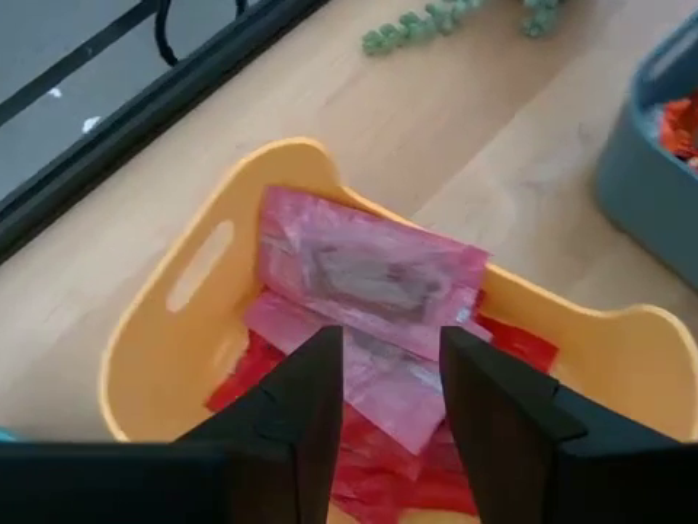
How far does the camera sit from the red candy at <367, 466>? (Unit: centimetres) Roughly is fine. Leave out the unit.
22
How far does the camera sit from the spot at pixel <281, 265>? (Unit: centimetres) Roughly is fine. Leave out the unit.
24
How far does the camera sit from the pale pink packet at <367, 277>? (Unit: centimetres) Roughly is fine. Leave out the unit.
23
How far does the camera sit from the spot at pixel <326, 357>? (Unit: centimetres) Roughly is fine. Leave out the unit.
9
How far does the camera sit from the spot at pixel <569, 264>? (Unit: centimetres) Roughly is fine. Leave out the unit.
26
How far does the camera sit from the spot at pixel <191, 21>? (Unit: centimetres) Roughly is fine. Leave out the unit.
128
